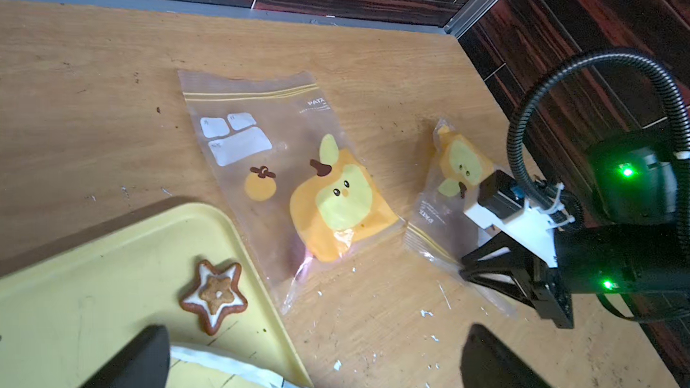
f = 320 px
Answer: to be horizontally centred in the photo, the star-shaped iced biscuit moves right.
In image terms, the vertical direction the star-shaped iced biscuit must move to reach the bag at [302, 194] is up.
